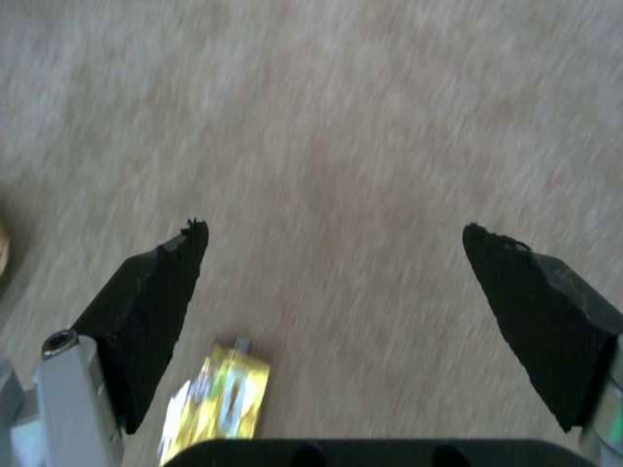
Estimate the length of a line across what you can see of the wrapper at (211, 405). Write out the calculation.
Real size ≈ 7.0 cm
Endpoints: (172, 396), (259, 418)
Size in the image = √((259 − 172)² + (418 − 396)²) = 90 px
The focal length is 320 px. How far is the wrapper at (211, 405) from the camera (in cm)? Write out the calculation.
Distance from the camera = focal length × real size ÷ size in the image = 320 × 7.0 ÷ 90 = 24.9 cm
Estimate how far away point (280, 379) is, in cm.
26.5
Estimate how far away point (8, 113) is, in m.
0.29
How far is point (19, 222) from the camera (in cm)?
27.5
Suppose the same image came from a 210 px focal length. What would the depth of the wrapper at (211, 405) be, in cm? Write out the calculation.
Distance from the camera = focal length × real size ÷ size in the image = 210 × 7.0 ÷ 90 = 16.3 cm
